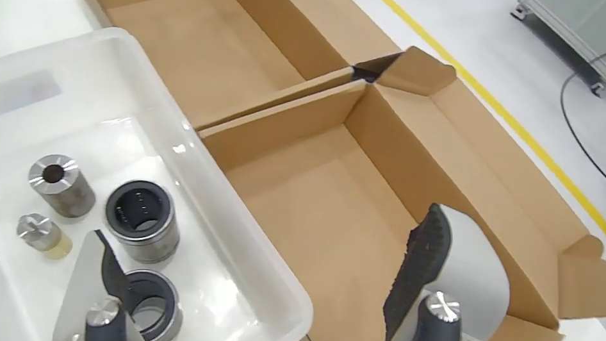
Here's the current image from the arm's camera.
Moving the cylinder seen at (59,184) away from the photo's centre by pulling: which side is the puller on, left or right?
left
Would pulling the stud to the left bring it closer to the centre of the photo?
no
